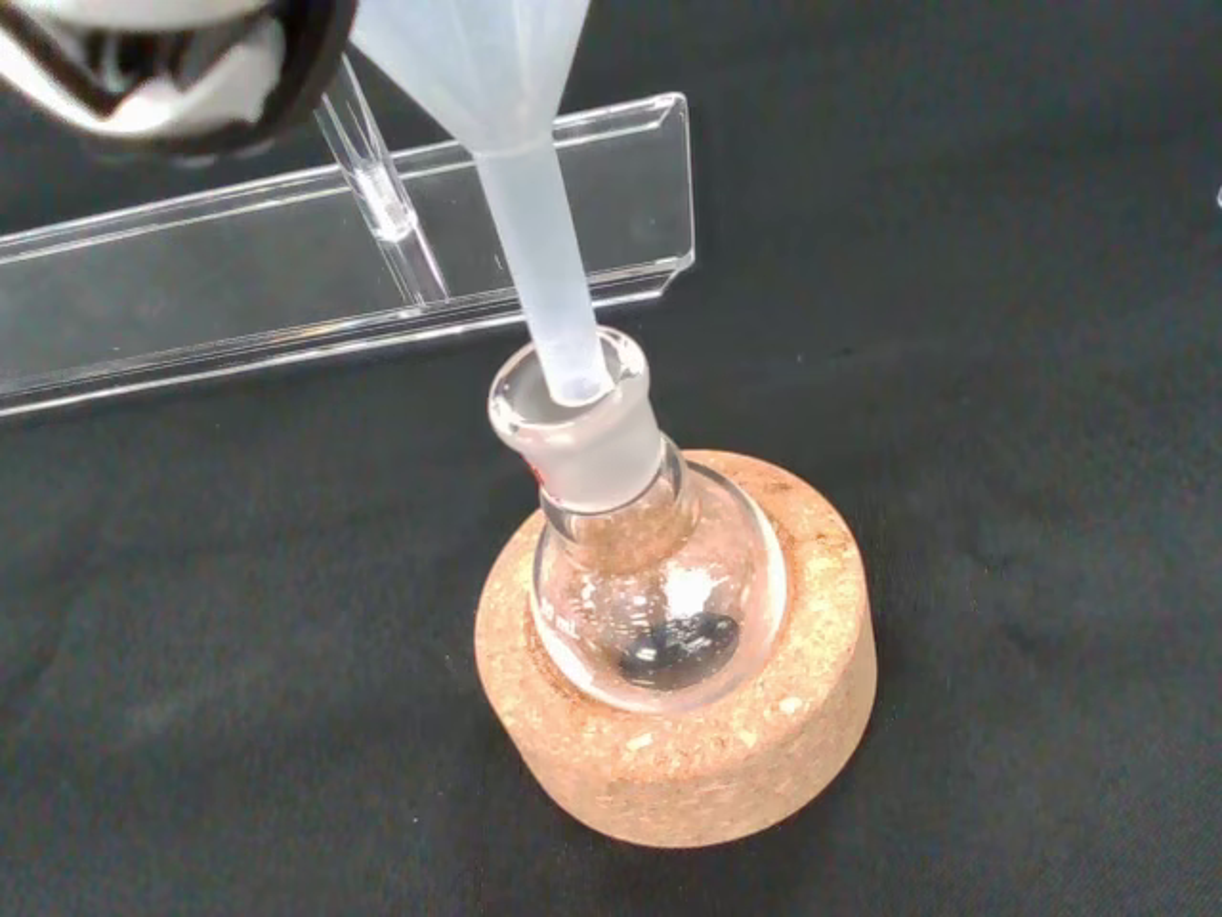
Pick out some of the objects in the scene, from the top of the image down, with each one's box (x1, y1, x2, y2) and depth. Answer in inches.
clear acrylic stand: [0, 94, 695, 416]; 15.5 in
glass round-bottom flask: [489, 329, 787, 713]; 8.2 in
cork ring stand: [475, 451, 876, 848]; 8.0 in

